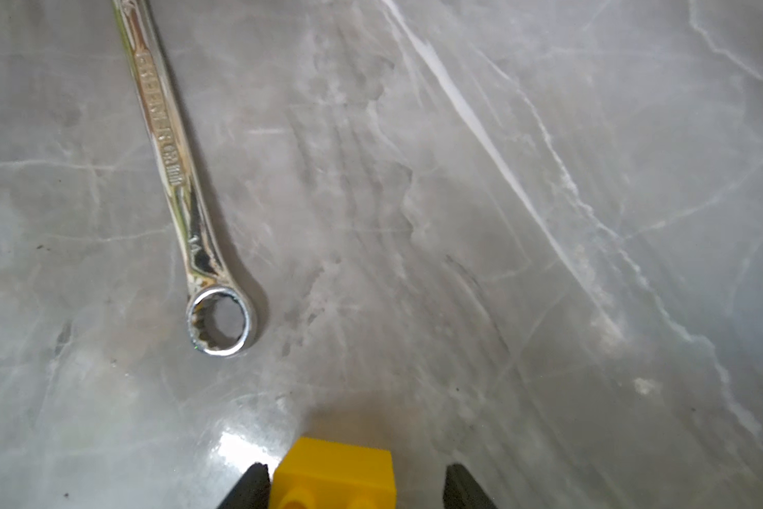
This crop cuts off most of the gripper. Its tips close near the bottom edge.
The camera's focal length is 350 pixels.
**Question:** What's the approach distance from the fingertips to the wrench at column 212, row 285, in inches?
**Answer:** About 1.6in.

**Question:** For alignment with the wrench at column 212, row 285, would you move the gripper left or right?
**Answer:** My answer: left.

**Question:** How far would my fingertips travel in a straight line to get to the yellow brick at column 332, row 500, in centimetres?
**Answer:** Looks like 1.1cm.

